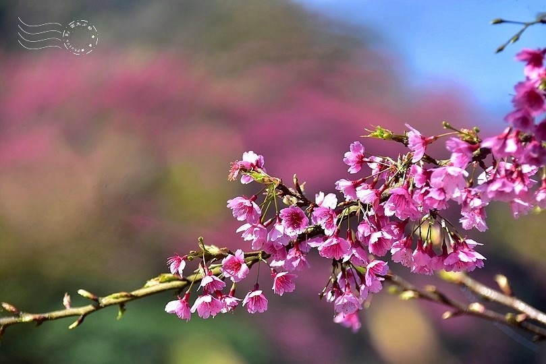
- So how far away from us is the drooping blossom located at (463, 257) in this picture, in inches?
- Roughly 21.1 inches from the viewpoint.
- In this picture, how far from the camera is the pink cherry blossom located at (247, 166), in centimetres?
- 54.0 centimetres or so.
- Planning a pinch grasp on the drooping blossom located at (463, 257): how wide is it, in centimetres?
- Around 2.5 centimetres across.
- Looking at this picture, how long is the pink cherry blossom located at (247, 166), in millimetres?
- Looks like 29 millimetres.
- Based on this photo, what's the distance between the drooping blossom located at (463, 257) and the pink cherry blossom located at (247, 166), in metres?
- approx 0.164 metres
